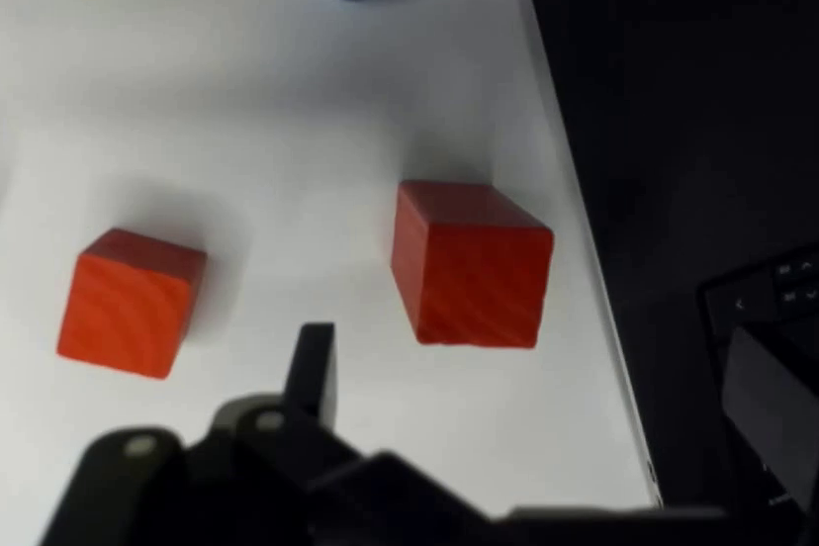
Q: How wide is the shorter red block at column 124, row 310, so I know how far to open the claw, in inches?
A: 1.2
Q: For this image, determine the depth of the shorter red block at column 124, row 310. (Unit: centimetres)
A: 18.7
